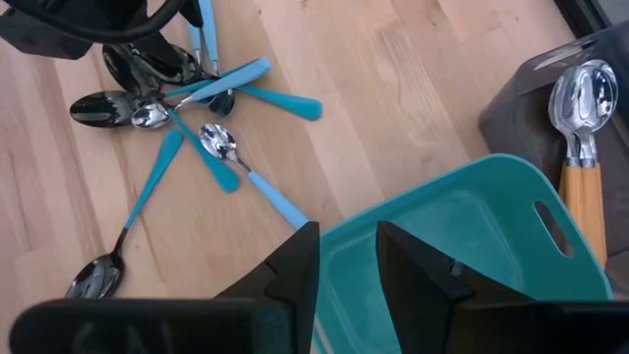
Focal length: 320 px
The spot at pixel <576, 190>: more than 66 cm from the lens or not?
No
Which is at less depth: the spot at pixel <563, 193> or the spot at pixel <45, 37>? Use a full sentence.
Of the spot at pixel <563, 193> and the spot at pixel <45, 37>, the shallower in depth is the spot at pixel <45, 37>.
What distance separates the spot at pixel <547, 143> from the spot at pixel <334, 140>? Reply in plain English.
Straight-line distance, the spot at pixel <547, 143> to the spot at pixel <334, 140>: 21.3 cm.
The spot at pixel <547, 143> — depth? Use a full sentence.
As far as I can tell, the spot at pixel <547, 143> is 31.5 cm from the camera.
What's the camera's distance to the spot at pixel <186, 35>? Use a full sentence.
From the lens, the spot at pixel <186, 35> is about 35.3 cm away.
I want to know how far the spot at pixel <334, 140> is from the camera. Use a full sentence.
From the viewpoint of this photo, the spot at pixel <334, 140> is 32.8 cm away.
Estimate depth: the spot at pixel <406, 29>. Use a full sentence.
The z-distance from the camera to the spot at pixel <406, 29> is 34.4 cm.
